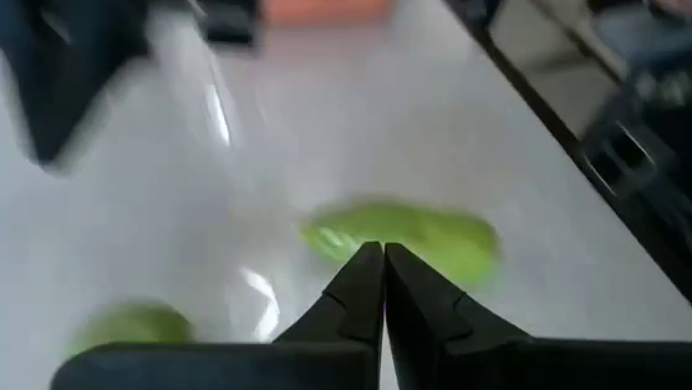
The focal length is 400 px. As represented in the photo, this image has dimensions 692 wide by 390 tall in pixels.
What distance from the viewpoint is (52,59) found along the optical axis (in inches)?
6.80

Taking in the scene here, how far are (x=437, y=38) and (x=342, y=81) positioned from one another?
0.446 feet

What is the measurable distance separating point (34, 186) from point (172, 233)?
10.6 centimetres

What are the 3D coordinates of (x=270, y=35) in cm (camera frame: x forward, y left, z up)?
(40.6, 7.6, 16.1)

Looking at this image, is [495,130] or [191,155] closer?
[191,155]

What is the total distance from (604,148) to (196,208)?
0.328 m

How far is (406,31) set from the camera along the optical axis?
0.439 metres

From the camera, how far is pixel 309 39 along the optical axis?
1.347ft

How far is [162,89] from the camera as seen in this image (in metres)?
0.348

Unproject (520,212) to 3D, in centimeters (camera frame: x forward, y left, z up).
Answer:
(31.7, -13.8, -1.4)

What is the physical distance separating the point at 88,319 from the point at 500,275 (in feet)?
0.866

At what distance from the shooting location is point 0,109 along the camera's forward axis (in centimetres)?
31.6

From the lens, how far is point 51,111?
17.0 centimetres

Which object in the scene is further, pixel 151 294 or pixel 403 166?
pixel 403 166

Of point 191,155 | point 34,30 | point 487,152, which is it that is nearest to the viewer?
point 34,30

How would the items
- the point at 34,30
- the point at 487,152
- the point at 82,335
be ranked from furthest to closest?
1. the point at 487,152
2. the point at 82,335
3. the point at 34,30

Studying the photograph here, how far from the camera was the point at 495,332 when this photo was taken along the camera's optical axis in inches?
2.38

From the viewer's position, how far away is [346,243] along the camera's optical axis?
0.244 m

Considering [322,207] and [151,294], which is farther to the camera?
[322,207]

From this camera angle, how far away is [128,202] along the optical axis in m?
0.283

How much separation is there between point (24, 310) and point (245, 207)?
141 millimetres

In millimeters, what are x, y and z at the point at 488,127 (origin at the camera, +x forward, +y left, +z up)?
(367, -131, 62)

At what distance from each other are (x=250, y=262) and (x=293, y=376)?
0.240 m
